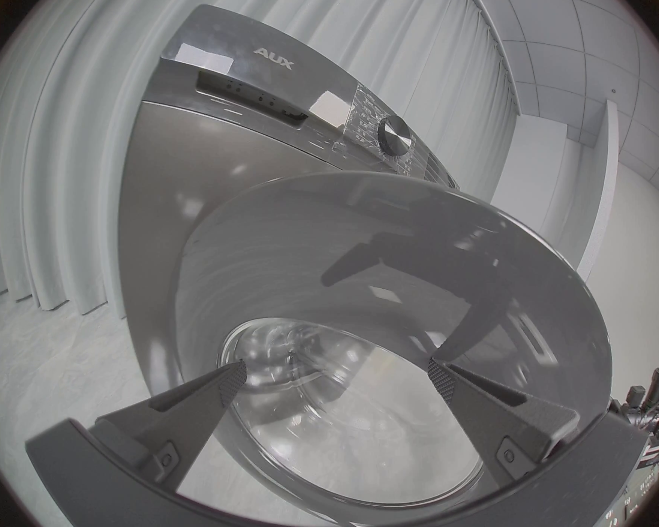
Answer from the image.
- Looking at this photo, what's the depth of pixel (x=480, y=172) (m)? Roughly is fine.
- 1.50 m
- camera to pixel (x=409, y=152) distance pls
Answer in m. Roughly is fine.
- 0.28 m
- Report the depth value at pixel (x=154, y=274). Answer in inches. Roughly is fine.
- 7 in
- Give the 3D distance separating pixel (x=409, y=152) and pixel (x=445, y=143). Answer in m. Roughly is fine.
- 1.19 m
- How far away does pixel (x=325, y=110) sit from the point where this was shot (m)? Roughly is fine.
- 0.19 m
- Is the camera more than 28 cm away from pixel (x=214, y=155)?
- No
